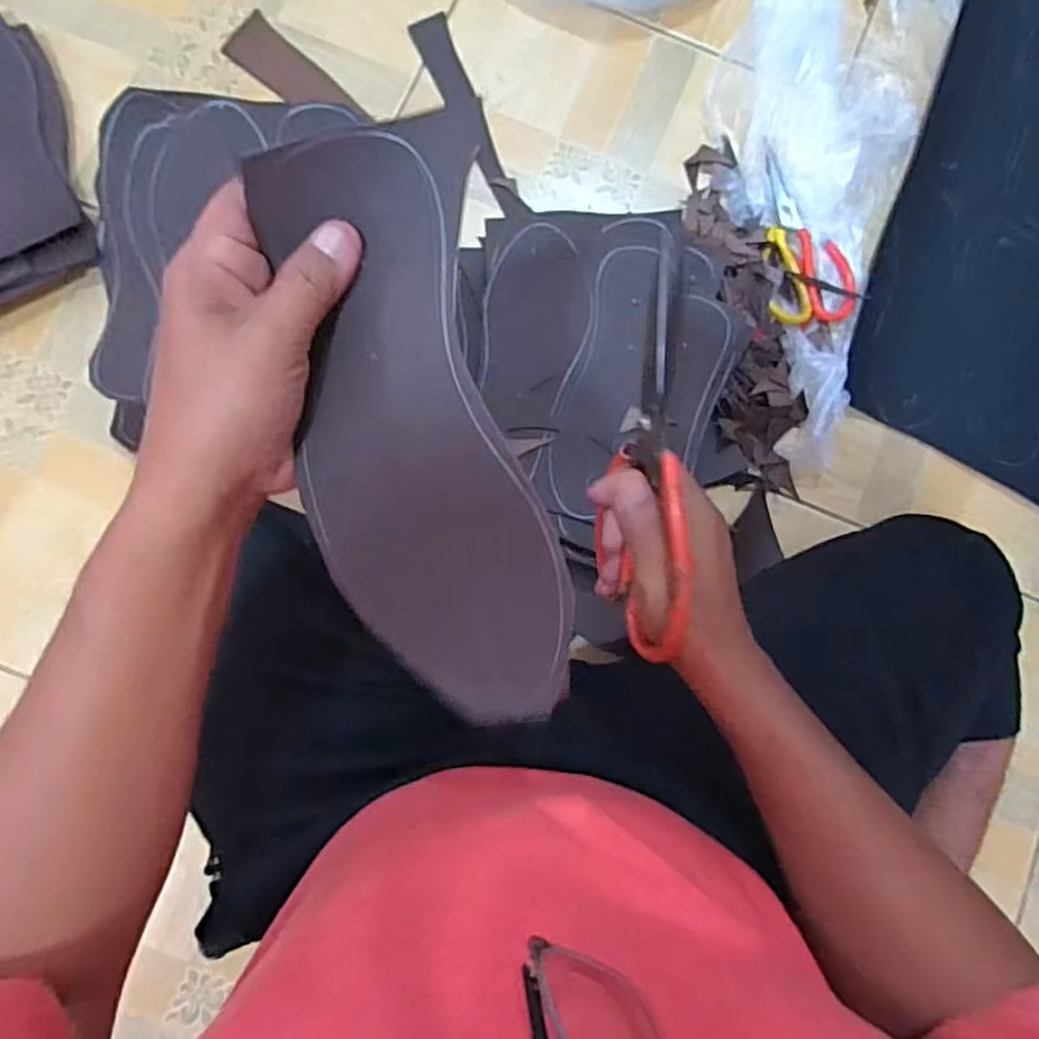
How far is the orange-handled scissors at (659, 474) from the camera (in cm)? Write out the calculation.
Edge pixels: (662, 239), (673, 662)
Real size parallel to the image plane ≈ 21.8 cm
Apparent size = √((673 − 662)² + (662 − 239)²) = 423 px
Focal length ≈ 710 px
Depth = focal length × real size ÷ apparent size = 710 × 21.8 ÷ 423 = 36.6 cm
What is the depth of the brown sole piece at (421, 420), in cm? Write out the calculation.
Edge pixels: (342, 132), (476, 724)
Real size parallel to the image plane ≈ 25.3 cm
Apparent size = √((476 − 342)² + (724 − 132)²) = 607 px
Depth = focal length × real size ÷ apparent size = 710 × 25.3 ÷ 607 = 29.6 cm
